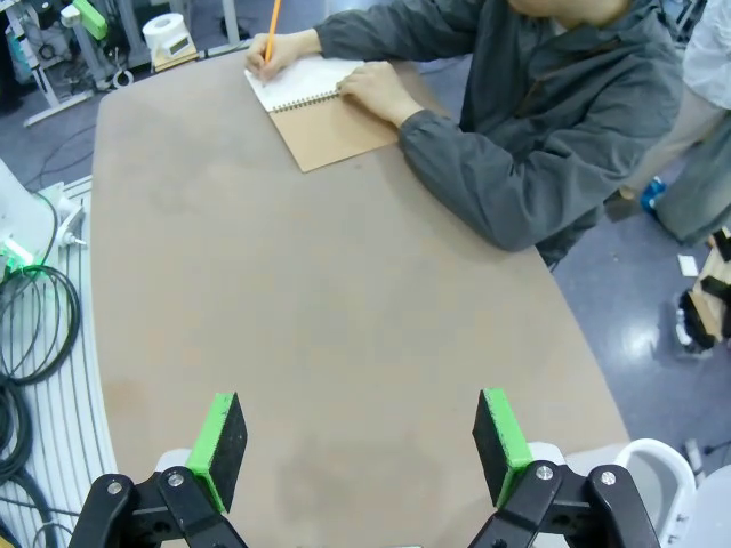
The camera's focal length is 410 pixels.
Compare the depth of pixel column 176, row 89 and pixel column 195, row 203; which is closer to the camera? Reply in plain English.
Closer: pixel column 195, row 203

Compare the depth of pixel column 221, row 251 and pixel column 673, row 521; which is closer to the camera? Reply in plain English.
Closer: pixel column 673, row 521

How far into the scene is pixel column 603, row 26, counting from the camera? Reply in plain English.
About 0.417 m.

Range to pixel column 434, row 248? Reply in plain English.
Maybe 0.531 m.

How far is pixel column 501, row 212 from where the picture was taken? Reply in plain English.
0.484 m or so.

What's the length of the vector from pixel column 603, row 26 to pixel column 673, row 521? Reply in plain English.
The distance is about 0.597 m.

